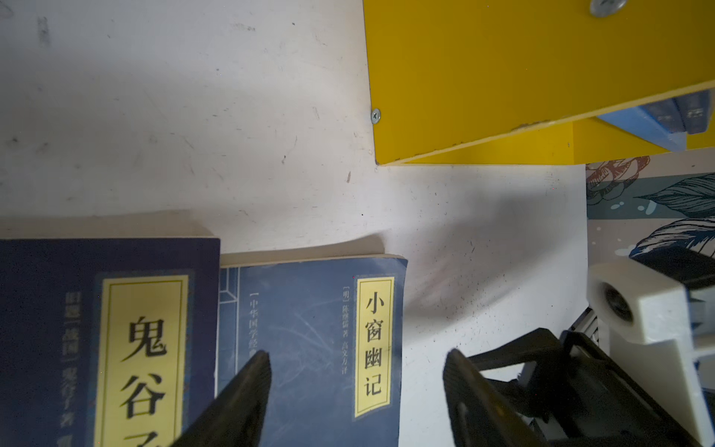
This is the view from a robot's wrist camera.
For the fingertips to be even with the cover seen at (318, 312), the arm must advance 2.4 inches.
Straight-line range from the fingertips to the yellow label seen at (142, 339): 3.6 inches.
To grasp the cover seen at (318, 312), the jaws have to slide left.
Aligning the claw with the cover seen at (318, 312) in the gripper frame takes 0.9 inches left and 1.5 inches down.
